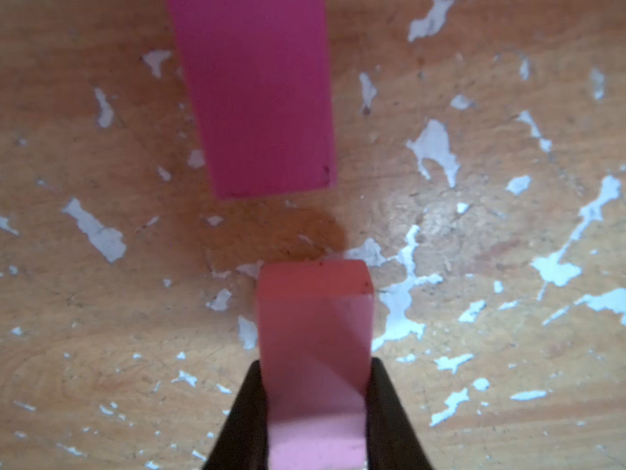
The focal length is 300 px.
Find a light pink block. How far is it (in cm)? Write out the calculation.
Position in the image: (316, 299)
Edge pixels: (261, 369), (370, 364)
Size in pixels = sqrt((370 - 261)**2 + (369 - 364)**2) = 109 px
True size ~ 2.8 cm
Distance from the camera = focal length * true size / size in pixels = 300 * 2.8 / 109 = 7.7 cm
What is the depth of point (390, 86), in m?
0.074
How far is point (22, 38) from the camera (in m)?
0.066
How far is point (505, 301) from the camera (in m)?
0.103
